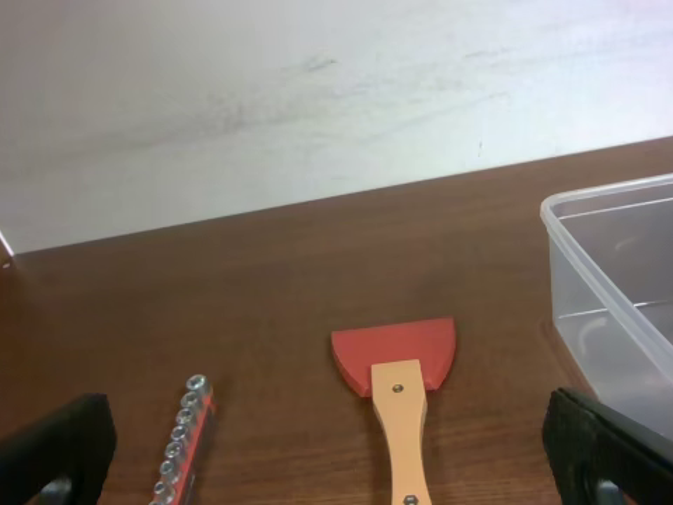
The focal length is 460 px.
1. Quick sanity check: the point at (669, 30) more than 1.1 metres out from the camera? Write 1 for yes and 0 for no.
0
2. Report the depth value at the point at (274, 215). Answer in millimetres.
I'd estimate 616 millimetres.
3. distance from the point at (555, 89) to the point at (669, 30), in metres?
Around 0.133 metres.
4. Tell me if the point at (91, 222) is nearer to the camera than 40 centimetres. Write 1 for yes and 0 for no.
0
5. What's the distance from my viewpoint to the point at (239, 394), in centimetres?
Roughly 34.2 centimetres.
